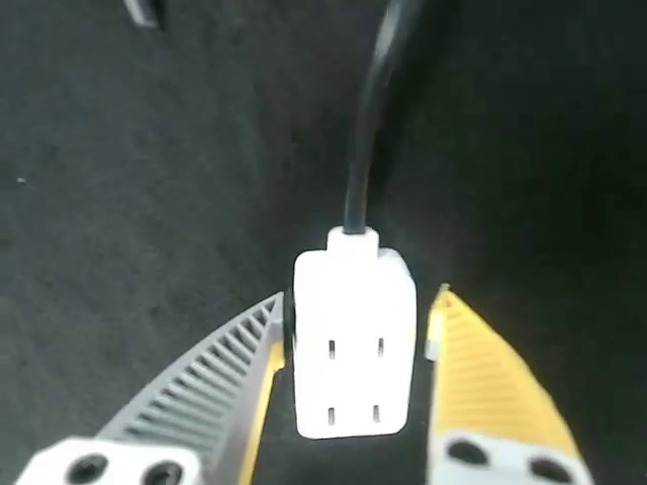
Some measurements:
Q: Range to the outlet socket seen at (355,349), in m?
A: 0.117 metres
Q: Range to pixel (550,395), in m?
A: 0.151 metres
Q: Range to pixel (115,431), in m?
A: 0.081 metres
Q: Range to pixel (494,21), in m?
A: 0.100 metres
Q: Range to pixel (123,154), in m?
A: 0.116 metres
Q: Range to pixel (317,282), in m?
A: 0.113 metres
